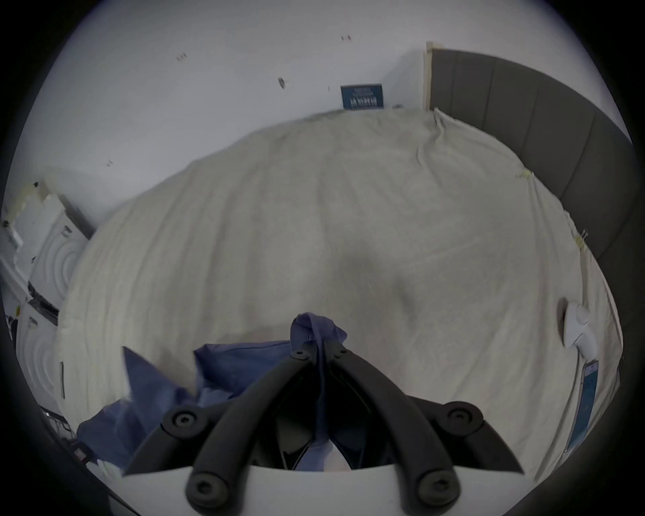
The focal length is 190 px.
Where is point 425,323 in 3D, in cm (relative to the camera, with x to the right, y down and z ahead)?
(10.8, 6.9, 17.6)

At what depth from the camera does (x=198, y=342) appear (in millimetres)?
199

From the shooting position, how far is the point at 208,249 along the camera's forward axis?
282 mm

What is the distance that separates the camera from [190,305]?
0.229 metres

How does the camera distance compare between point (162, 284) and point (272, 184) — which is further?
point (272, 184)

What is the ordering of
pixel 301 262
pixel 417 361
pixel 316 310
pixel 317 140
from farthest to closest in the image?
pixel 317 140
pixel 301 262
pixel 316 310
pixel 417 361

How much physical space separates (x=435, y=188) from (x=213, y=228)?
39.7 cm

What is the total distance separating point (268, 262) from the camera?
0.248 metres

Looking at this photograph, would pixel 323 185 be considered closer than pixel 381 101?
Yes

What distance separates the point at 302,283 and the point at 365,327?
0.291ft

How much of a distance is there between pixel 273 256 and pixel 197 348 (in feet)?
0.534

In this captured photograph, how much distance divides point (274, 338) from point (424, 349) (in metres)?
0.159

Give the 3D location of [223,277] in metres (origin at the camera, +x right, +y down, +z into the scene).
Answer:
(-0.140, 0.027, 0.246)

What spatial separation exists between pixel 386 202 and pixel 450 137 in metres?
0.357

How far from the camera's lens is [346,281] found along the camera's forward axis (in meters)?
0.218

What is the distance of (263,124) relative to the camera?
64.4 cm

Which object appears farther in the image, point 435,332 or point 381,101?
point 381,101

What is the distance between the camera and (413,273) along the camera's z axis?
20.8 cm

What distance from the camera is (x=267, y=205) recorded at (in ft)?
1.031

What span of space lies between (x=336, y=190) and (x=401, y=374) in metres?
0.275

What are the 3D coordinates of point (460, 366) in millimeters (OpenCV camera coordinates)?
(142, 111, 143)

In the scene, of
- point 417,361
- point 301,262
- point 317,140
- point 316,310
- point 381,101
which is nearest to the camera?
point 417,361

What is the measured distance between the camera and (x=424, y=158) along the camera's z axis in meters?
0.326
